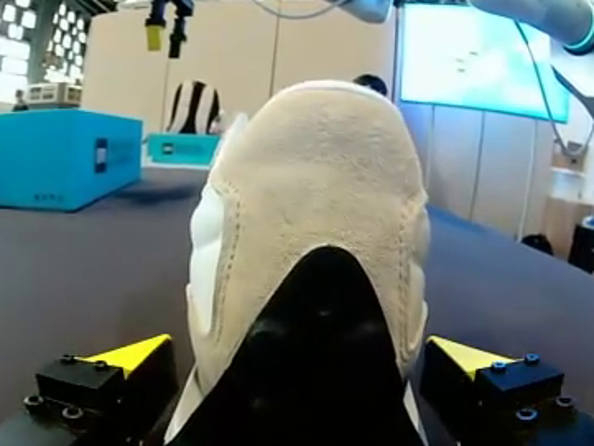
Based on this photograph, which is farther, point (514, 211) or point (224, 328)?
point (514, 211)

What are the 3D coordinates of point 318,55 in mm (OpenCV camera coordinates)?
(141, -1117, 2130)

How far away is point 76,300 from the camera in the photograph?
0.641 ft

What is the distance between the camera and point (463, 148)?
2320 millimetres

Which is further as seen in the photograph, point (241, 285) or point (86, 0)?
point (86, 0)

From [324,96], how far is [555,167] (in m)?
3.296

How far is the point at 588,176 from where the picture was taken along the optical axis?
225.9 centimetres

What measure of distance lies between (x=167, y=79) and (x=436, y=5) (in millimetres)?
1869

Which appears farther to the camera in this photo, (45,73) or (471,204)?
(45,73)

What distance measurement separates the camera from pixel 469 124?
2270 mm

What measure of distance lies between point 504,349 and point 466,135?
2499 millimetres

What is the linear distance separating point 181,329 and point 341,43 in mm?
2316

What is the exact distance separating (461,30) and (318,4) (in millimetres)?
976

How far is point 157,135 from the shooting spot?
166.2 cm

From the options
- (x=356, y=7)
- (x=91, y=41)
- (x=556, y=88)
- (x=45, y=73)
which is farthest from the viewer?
(x=45, y=73)

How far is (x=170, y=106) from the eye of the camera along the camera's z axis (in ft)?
7.405

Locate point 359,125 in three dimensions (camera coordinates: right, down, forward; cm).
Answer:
(1.4, -2.2, 7.5)

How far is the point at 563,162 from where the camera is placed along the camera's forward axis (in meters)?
2.390

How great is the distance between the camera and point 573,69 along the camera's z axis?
494mm

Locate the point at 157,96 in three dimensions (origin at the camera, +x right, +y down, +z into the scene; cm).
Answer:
(-100.8, -90.1, 224.0)

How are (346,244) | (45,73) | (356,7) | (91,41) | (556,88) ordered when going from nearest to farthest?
(346,244)
(356,7)
(556,88)
(91,41)
(45,73)

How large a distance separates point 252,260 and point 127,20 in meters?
2.838

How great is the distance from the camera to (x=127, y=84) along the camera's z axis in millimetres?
2220
